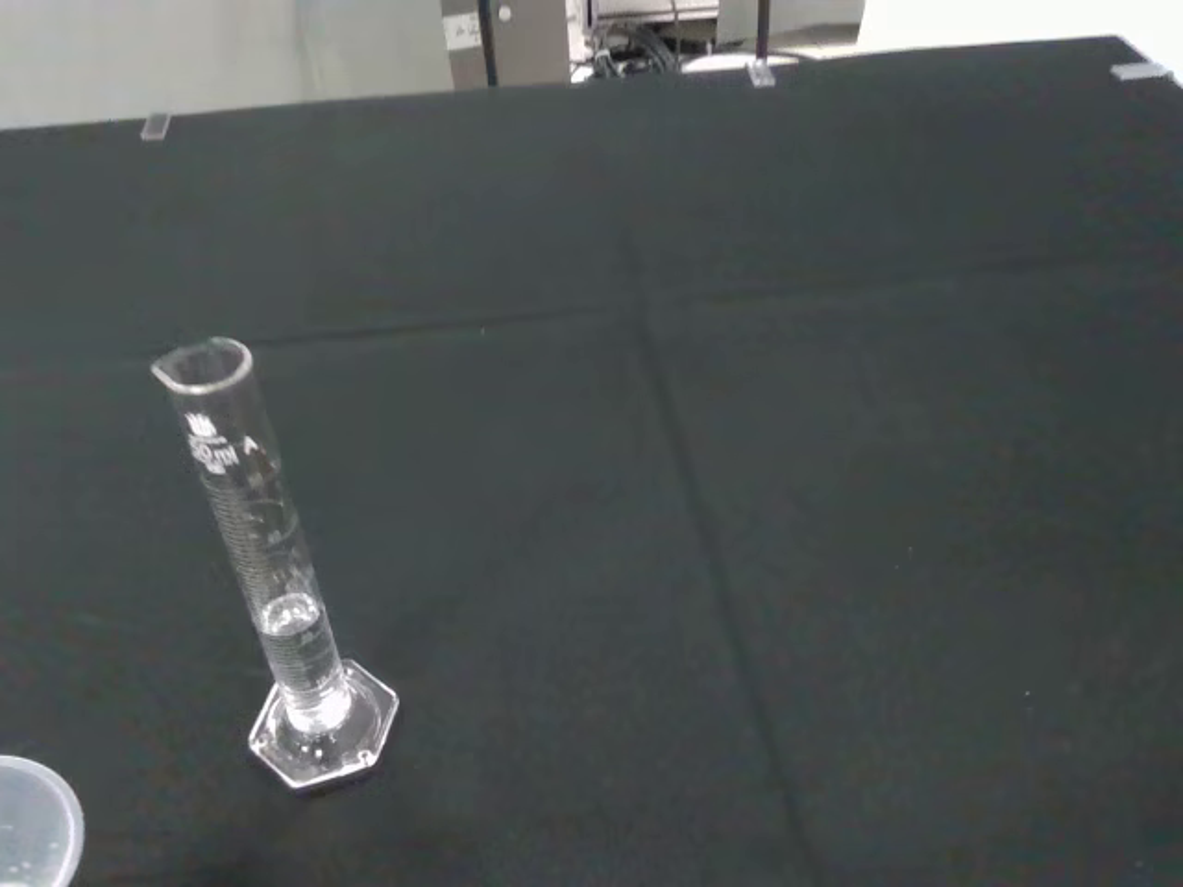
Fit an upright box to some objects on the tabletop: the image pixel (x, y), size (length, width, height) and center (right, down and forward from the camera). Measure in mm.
clear glass graduated cylinder: [213, 388], [26, 26, 193], [-116, 50, 417] mm

